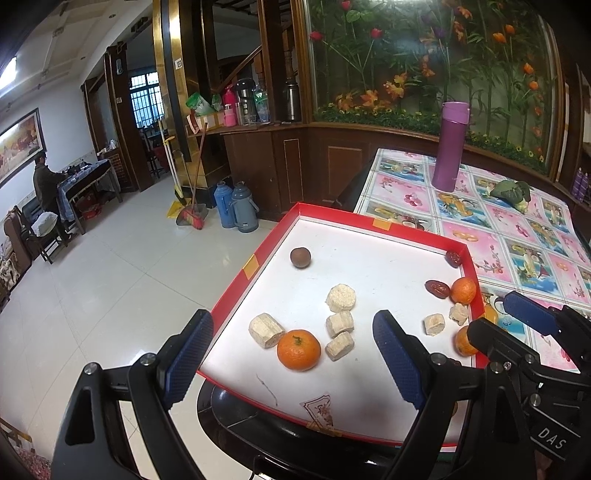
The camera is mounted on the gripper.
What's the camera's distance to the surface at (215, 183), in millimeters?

Depth: 1974mm.

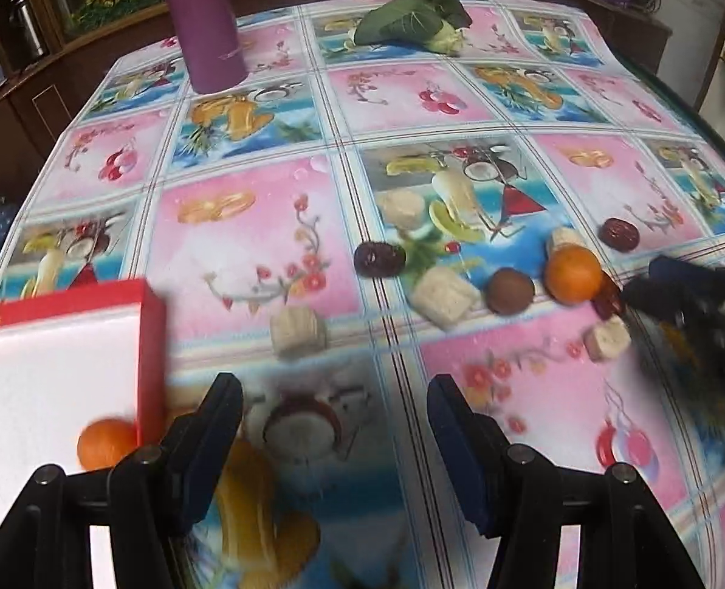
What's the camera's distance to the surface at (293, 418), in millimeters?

Depth: 156mm.

